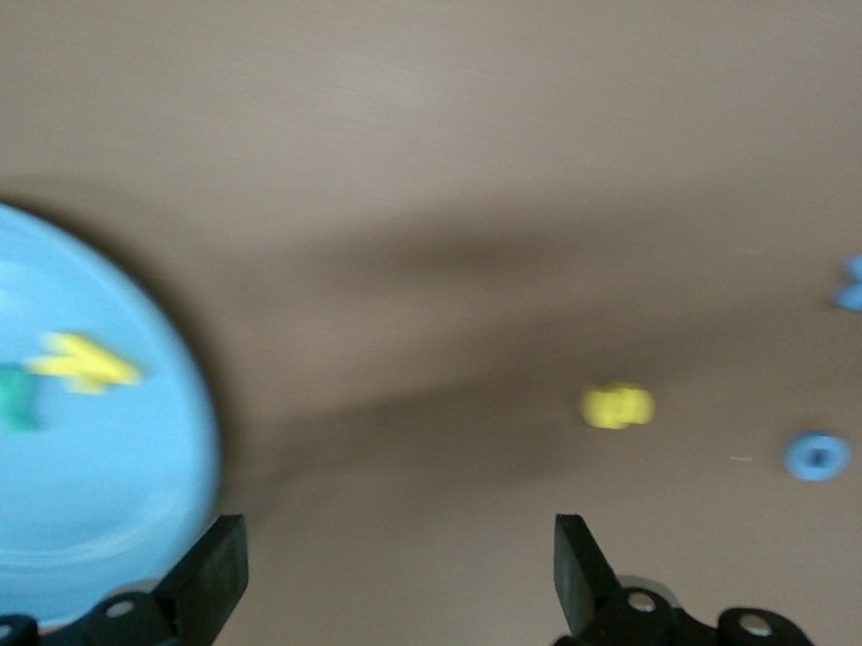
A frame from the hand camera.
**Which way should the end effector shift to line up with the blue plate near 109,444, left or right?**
left

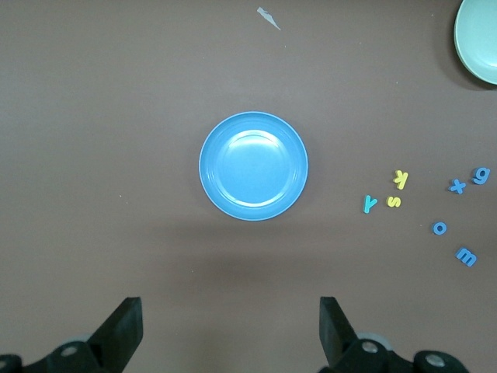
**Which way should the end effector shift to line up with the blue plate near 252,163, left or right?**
right

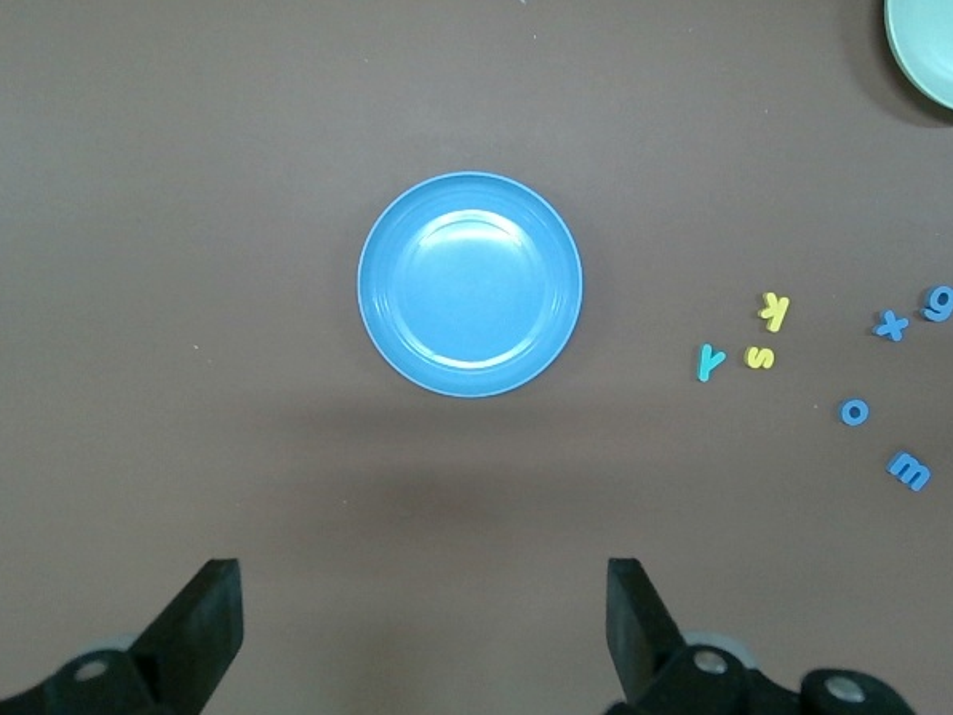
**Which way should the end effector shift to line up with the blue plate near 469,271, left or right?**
right

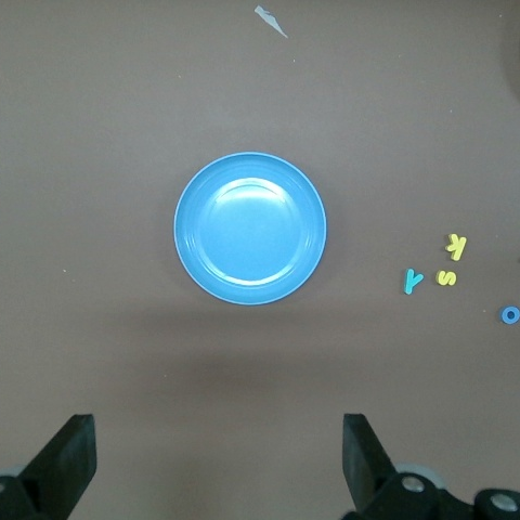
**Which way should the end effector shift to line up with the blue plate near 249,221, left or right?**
right

